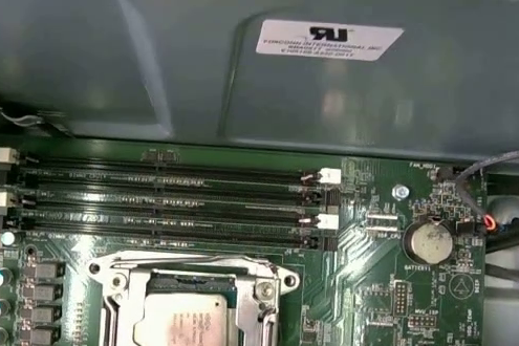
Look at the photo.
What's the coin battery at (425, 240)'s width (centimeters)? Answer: My estimate is 2.4 centimeters.
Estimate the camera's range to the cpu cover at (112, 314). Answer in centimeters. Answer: Around 19.4 centimeters.
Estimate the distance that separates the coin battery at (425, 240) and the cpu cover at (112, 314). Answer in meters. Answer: Somewhere around 0.152 meters.
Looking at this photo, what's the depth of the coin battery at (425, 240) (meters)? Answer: About 0.197 meters from the camera.
